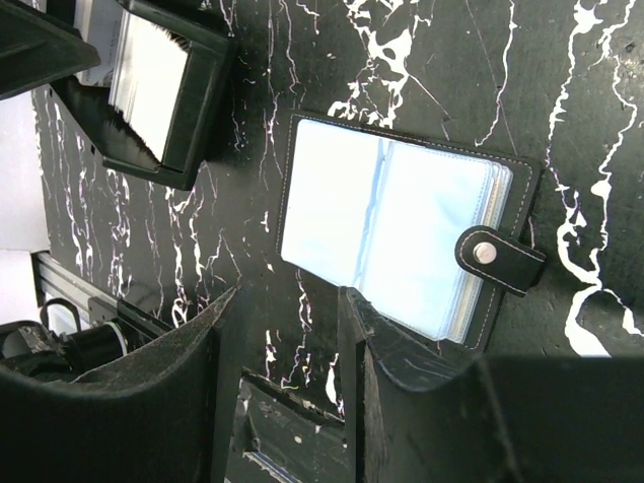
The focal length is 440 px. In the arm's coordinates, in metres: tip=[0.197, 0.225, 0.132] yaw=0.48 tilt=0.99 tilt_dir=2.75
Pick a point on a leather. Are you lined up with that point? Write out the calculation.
Leather: at (513, 270)
Going straight down, the gripper lands at: (440, 251)
Error right in the image ≈ 0.039 m
Error up in the image ≈ -0.002 m
Image right, in the arm's axes = (cos(yaw), sin(yaw)) = (cos(0.48), sin(0.48)) = (0.887, 0.462)
Image up, in the arm's axes = (-sin(yaw), cos(yaw)) = (-0.462, 0.887)
Move = error right * image right + error up * image up = 0.039 * (0.887, 0.462) + (-0.002) * (-0.462, 0.887) = (0.036, 0.016) m
Goal = tip + move = (0.197, 0.225) + (0.036, 0.016) = (0.233, 0.241) m
Length of the move = sqrt(0.036^2 + 0.016^2) = 0.039 m
Lined up (within 0.02 m)? 0.039 >= 0.02, so no
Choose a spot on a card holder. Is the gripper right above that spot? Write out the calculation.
Card holder: at (388, 193)
Going straight down, the gripper lands at: (440, 251)
Error right in the image ≈ -0.032 m
Error up in the image ≈ 0.028 m
Image right, in the arm's axes = (cos(yaw), sin(yaw)) = (cos(0.48), sin(0.48)) = (0.887, 0.462)
Image up, in the arm's axes = (-sin(yaw), cos(yaw)) = (-0.462, 0.887)
Move = error right * image right + error up * image up = -0.032 * (0.887, 0.462) + 0.028 * (-0.462, 0.887) = (-0.041, 0.010) m
Goal = tip + move = (0.197, 0.225) + (-0.041, 0.010) = (0.156, 0.235) m
Length of the move = sqrt((-0.041)^2 + 0.010^2) = 0.042 m
Lined up (within 0.02 m)? 0.042 >= 0.02, so no
